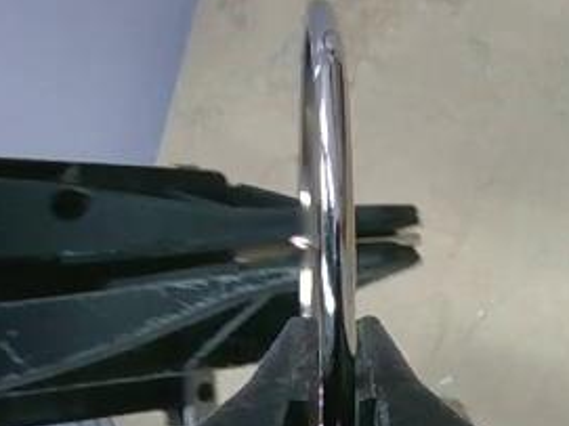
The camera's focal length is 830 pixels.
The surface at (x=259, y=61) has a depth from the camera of 0.60 m.
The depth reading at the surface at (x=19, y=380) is 0.19 m.
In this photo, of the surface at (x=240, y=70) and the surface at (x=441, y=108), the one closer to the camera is the surface at (x=441, y=108).
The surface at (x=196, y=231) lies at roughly 0.20 m from the camera.
